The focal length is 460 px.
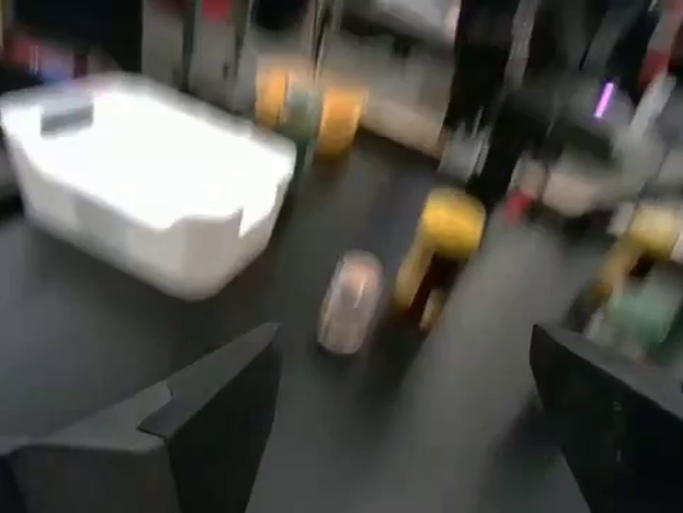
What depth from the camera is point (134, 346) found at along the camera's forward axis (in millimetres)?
317

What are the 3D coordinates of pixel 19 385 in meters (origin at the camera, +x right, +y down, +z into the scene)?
(-0.187, 0.075, 0.276)

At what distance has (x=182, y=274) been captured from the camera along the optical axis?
35.2cm

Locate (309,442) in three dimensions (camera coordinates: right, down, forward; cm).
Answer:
(-2.0, 11.7, 29.1)

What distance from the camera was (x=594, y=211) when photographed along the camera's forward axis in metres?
0.65

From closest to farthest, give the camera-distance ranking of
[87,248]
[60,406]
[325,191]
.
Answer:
[60,406], [87,248], [325,191]

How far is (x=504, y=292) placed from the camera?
483 millimetres

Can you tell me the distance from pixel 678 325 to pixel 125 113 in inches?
25.39

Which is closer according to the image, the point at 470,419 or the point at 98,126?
the point at 470,419

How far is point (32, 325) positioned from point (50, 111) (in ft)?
0.62

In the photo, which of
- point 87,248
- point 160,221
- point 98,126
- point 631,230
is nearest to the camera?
point 160,221

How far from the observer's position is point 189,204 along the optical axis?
458 millimetres

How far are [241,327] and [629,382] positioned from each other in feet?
1.02

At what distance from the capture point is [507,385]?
14.66 inches

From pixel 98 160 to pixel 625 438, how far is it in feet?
1.44

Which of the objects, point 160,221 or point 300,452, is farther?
point 160,221

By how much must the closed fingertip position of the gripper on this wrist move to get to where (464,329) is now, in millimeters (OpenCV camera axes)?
(97, 47, 309)

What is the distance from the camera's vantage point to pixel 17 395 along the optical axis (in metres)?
0.27

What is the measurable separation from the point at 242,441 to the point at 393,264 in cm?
40.0

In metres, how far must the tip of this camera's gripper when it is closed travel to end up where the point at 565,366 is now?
0.04

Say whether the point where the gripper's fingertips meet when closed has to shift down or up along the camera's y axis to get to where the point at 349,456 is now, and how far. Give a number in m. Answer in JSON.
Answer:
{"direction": "down", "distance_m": 0.106}

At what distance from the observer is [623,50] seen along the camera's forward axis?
290mm

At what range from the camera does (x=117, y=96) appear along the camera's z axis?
17.22 inches

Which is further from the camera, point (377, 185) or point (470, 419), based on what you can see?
point (377, 185)

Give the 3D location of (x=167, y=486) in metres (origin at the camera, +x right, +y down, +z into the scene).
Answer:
(-0.022, 0.029, 0.059)

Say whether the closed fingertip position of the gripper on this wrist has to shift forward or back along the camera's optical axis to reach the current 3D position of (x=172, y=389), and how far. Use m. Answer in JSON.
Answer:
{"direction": "back", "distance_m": 0.036}

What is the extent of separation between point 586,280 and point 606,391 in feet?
1.78
